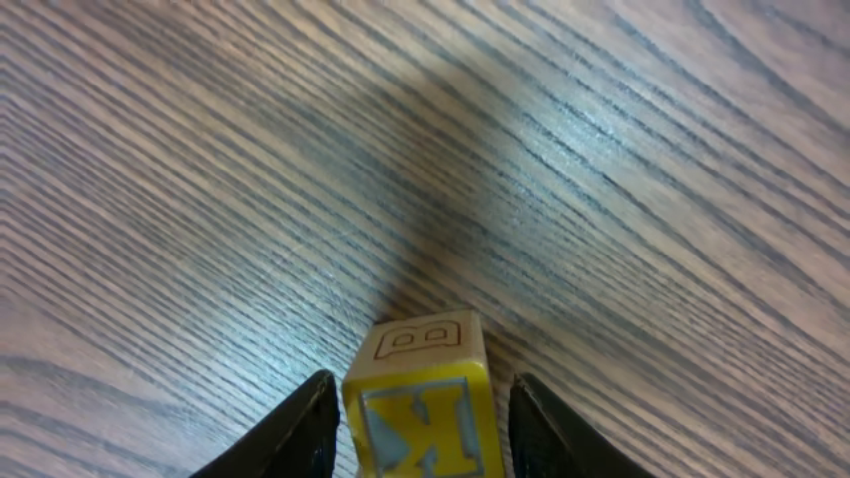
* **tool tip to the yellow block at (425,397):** 0.5in
